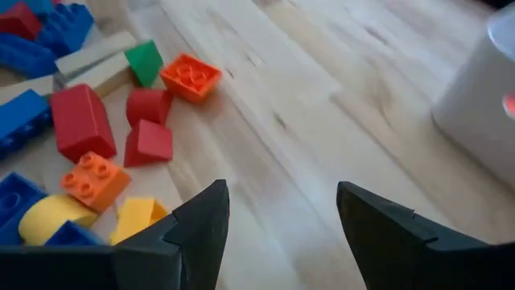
Given the red block near (81, 122) and the orange block near (95, 181), the object closer to the gripper's fingertips is the orange block.
As the camera sees it, getting the yellow block near (58, 209) to the orange block near (95, 181) takes a move of 1.9 cm right, 1.7 cm up and 1.0 cm forward.
